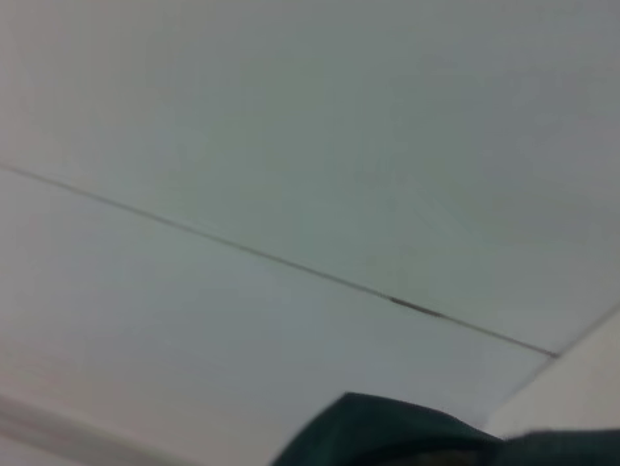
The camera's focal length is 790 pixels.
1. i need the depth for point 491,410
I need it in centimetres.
approx. 70.9 cm
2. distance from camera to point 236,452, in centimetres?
approx. 105.4 cm
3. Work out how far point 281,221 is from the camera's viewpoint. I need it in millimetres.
approx. 574 mm
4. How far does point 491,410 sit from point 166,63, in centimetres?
approx. 42.7 cm
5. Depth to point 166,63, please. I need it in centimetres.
approx. 47.7 cm
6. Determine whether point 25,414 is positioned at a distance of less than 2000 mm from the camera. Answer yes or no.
yes
